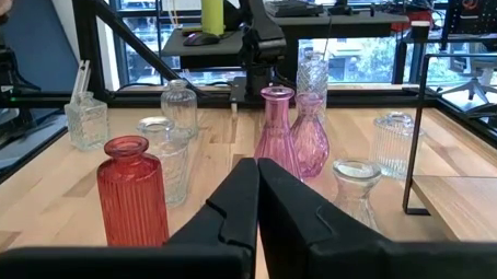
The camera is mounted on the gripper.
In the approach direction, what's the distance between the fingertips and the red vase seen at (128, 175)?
about 14 cm

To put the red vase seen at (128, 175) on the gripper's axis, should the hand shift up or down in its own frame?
down

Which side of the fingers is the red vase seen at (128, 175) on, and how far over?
9 cm left

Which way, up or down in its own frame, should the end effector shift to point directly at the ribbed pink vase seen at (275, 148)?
down

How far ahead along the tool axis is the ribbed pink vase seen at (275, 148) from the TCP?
about 25 cm

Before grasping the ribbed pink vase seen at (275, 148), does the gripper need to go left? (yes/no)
no

